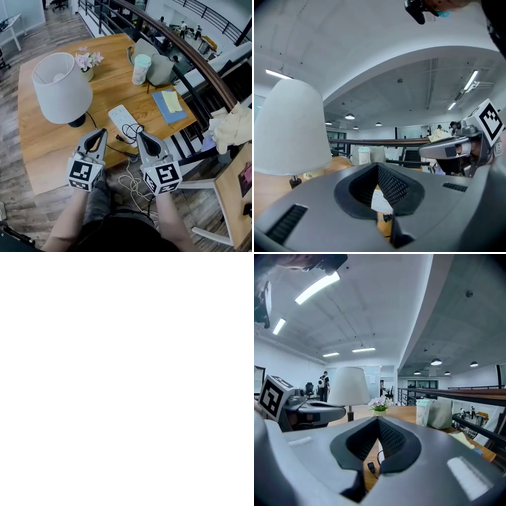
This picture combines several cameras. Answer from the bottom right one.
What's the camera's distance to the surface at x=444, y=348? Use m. 3.292 meters
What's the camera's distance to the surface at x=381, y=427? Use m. 0.094 meters
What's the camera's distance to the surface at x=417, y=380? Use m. 5.665 meters
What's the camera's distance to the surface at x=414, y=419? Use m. 0.538 meters
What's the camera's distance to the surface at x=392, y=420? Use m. 0.093 meters
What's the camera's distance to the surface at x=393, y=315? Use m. 2.238 meters
